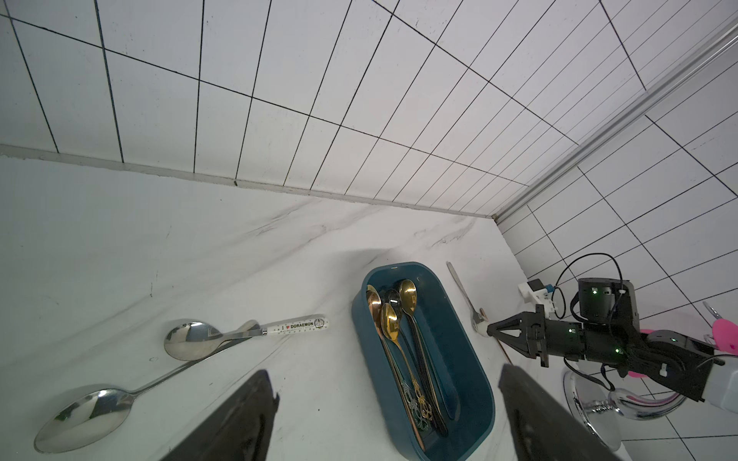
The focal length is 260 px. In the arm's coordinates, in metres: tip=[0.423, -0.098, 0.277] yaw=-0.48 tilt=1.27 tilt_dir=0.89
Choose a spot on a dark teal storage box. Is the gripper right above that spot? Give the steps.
Dark teal storage box: pixel (368, 359)
Where the gripper would land: (245, 446)
Error right in the image ≈ 0.129 m
Error up in the image ≈ 0.096 m
Image right, in the arm's axes = (cos(yaw), sin(yaw)) = (cos(-0.48), sin(-0.48)) = (0.887, -0.462)
Image up, in the arm's axes = (-sin(yaw), cos(yaw)) = (0.462, 0.887)
Move = error right × image right + error up × image up = 0.129 × (0.887, -0.462) + 0.096 × (0.462, 0.887) = (0.159, 0.026) m
Goal = tip + move = (0.423, -0.098) + (0.159, 0.026) = (0.582, -0.072) m
Length of the move = √(0.159² + 0.026²) = 0.161 m
Lined up (within 0.02 m)? 0.161 ≥ 0.02, so no
